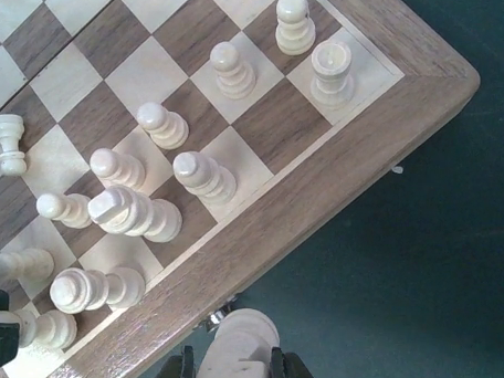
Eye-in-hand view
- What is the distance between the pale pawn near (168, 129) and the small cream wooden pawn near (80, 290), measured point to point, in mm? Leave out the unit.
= 75
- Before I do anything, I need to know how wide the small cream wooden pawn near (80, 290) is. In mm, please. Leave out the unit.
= 14
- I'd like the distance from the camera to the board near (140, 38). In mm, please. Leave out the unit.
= 200
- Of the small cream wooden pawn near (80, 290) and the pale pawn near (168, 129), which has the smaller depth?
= small cream wooden pawn
